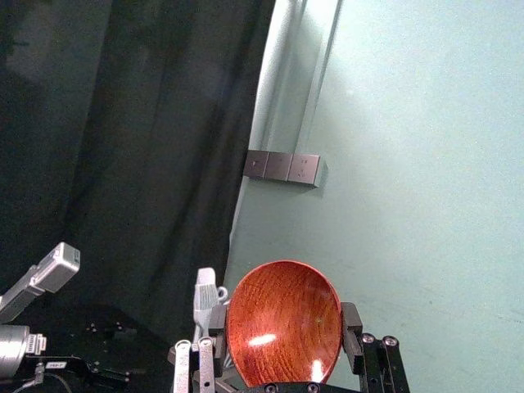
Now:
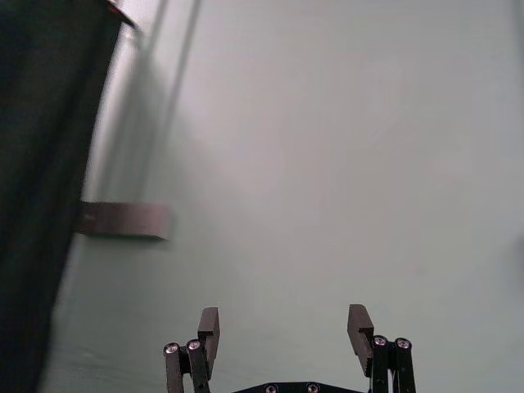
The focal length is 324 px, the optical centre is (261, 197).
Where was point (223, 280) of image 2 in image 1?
[367, 228]
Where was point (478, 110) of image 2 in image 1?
out of view
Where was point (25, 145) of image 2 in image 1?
[210, 102]
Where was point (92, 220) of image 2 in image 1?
[257, 166]
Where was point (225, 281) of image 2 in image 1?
[368, 229]
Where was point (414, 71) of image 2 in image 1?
out of view
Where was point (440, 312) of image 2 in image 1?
out of view
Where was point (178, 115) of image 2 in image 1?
[333, 72]
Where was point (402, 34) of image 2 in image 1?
out of view
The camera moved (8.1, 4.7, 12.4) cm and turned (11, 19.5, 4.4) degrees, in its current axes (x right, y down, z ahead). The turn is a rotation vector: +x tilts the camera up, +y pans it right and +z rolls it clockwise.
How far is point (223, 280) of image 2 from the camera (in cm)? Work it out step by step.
Same point in image 1: (367, 228)
Lens distortion: small
With the camera's turn undone = (367, 228) rotated by (-11, -19.5, -4.4) degrees = (259, 286)
Parallax in x = 259 − 223 = 36 px
Pixels from centre = 259 − 261 = -2 px
Depth = (focal length × move right − pixels from centre × move ahead) / parallax = (324 × 8.1 − (-2) × 12.4) / 36 = (2624.4 − (-24.8)) / 36 = 2649.2 / 36 = 73.6 cm
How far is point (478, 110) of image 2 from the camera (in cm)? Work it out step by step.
Same point in image 1: out of view, so can't triangulate
Depth ≈ 70.5 cm
